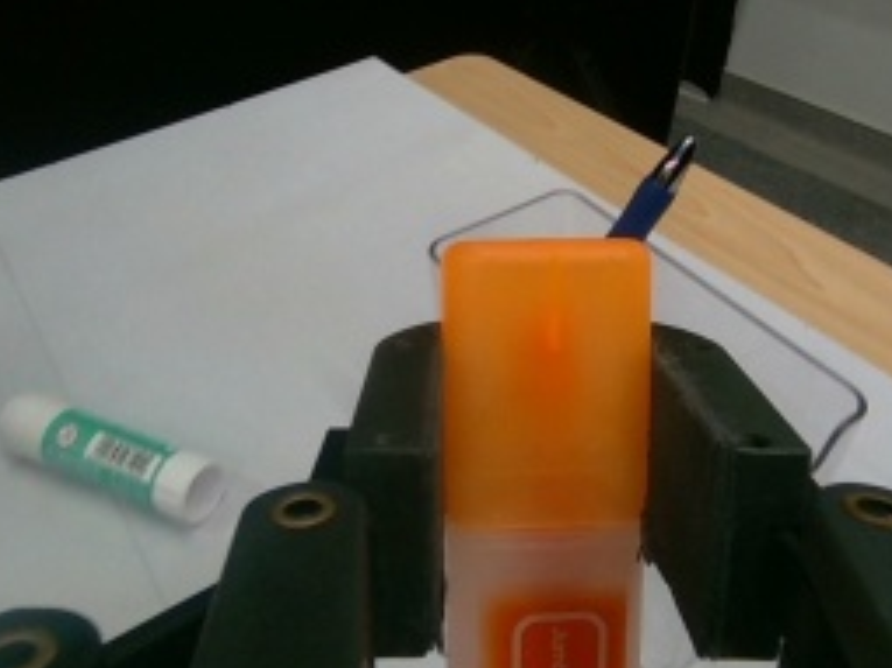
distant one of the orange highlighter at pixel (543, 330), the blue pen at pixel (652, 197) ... blue pen
